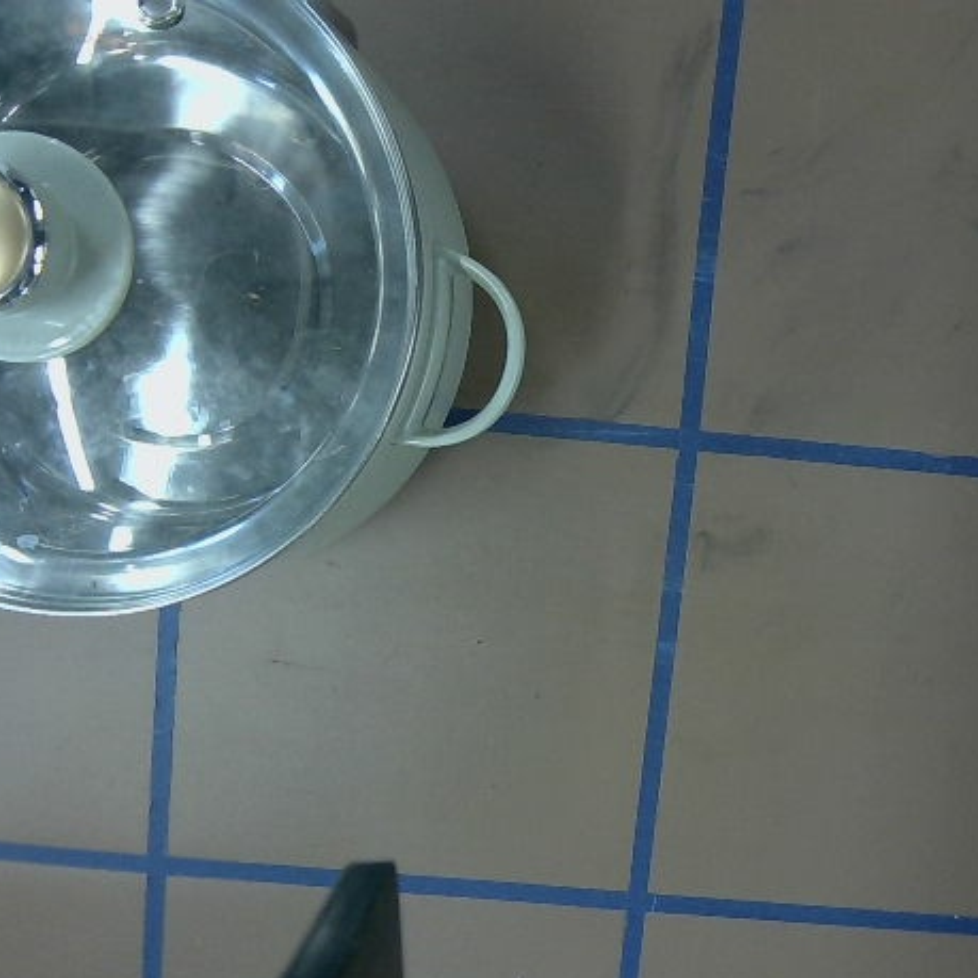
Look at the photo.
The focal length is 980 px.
For a straight-on approach to the lid at [175, 261], what lateral and vertical repositioning does the gripper need first in inches? No need to be exact.
Answer:
left by 6 inches, then up by 5 inches
Depth of the lid at [175, 261] from the viewer in inches? No need to be exact.
Answer:
13 inches
